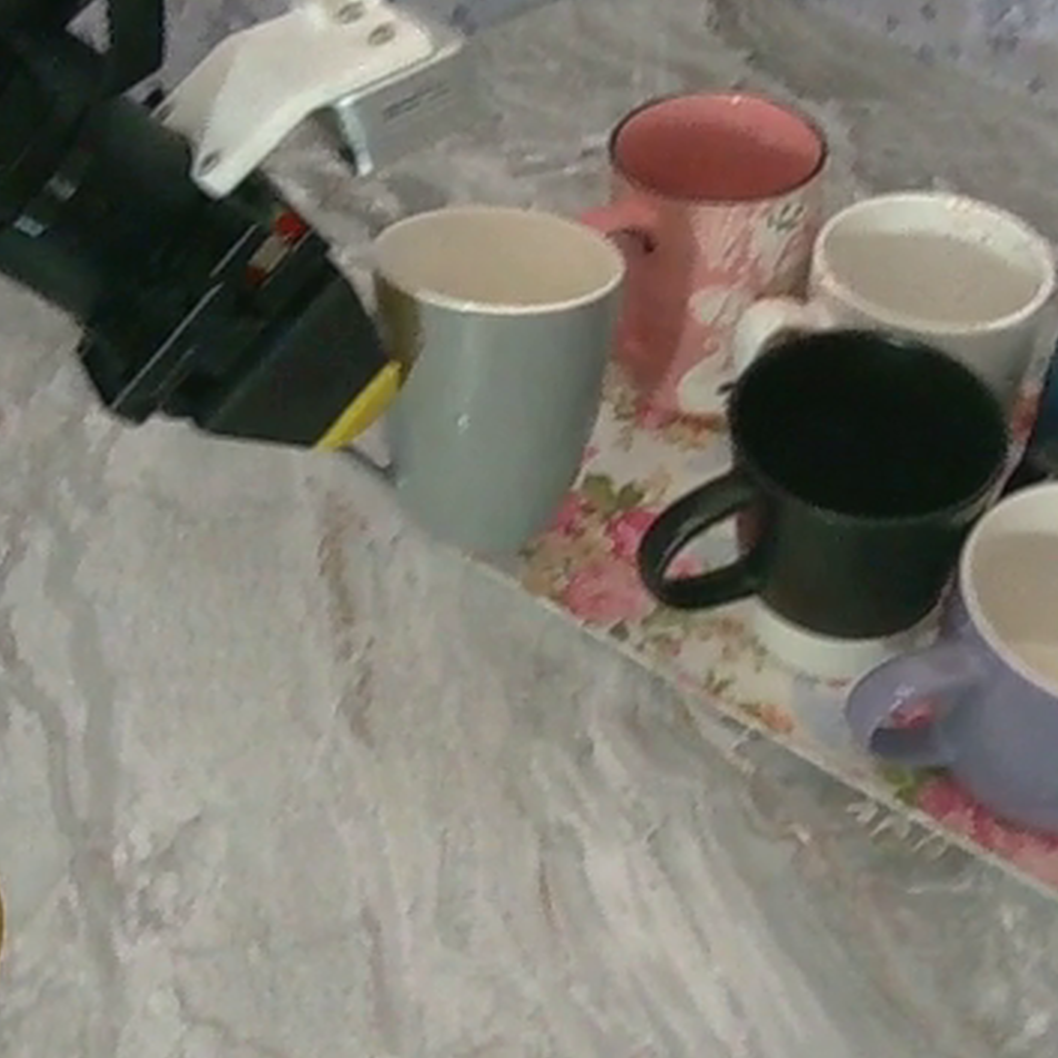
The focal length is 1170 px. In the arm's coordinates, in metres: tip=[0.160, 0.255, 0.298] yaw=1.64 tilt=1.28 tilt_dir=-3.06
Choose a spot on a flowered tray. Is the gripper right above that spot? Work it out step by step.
Flowered tray: at (603, 531)
Going straight down, the gripper lands: below the image
Offset right in the image ≈ 0.004 m
Offset up in the image ≈ 0.279 m
Image right, in the arm's axes = (cos(yaw), sin(yaw)) = (cos(1.64), sin(1.64)) = (-0.069, 0.998)
Image up, in the arm's axes = (-sin(yaw), cos(yaw)) = (-0.998, -0.069)
Move = offset right × image right + offset up × image up = 0.004 × (-0.069, 0.998) + 0.279 × (-0.998, -0.069) = (-0.279, -0.015) m
Goal = tip + move = (0.160, 0.255) + (-0.279, -0.015) = (-0.119, 0.240) m
Length of the move = √((-0.279)² + (-0.015)²) = 0.279 m
Lined up (within 0.02 m)? 0.279 ≥ 0.02, so no
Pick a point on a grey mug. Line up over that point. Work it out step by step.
Grey mug: at (493, 373)
Going straight down, the gripper lands: below the image
Offset right in the image ≈ -0.027 m
Offset up in the image ≈ 0.228 m
Image right, in the arm's axes = (cos(yaw), sin(yaw)) = (cos(1.64), sin(1.64)) = (-0.069, 0.998)
Image up, in the arm's axes = (-sin(yaw), cos(yaw)) = (-0.998, -0.069)
Move = offset right × image right + offset up × image up = -0.027 × (-0.069, 0.998) + 0.228 × (-0.998, -0.069) = (-0.226, -0.043) m
Goal = tip + move = (0.160, 0.255) + (-0.226, -0.043) = (-0.066, 0.212) m
Length of the move = √((-0.226)² + (-0.043)²) = 0.230 m
Lined up already (within 0.02 m)? 0.230 ≥ 0.02, so no
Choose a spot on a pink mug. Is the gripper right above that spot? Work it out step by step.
Pink mug: at (717, 226)
Going straight down, the gripper lands: below the image
Offset right in the image ≈ 0.052 m
Offset up in the image ≈ 0.330 m
Image right, in the arm's axes = (cos(yaw), sin(yaw)) = (cos(1.64), sin(1.64)) = (-0.069, 0.998)
Image up, in the arm's axes = (-sin(yaw), cos(yaw)) = (-0.998, -0.069)
Move = offset right × image right + offset up × image up = 0.052 × (-0.069, 0.998) + 0.330 × (-0.998, -0.069) = (-0.333, 0.029) m
Goal = tip + move = (0.160, 0.255) + (-0.333, 0.029) = (-0.173, 0.284) m
Length of the move = √((-0.333)² + 0.029²) = 0.334 m
Lined up (within 0.02 m)? 0.334 ≥ 0.02, so no
